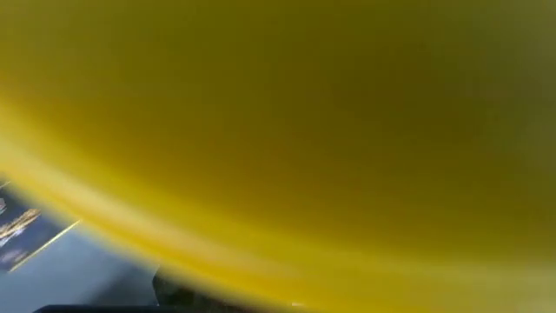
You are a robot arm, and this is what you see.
In this image, the depth of the spot at pixel (129, 269) is roughly 304mm.
Judging by eye, the spot at pixel (49, 267) is 301mm from the camera.
Taking depth into account, the spot at pixel (129, 269) and the spot at pixel (74, 288) are 55mm apart.
The spot at pixel (59, 236) lies at roughly 319mm from the camera.
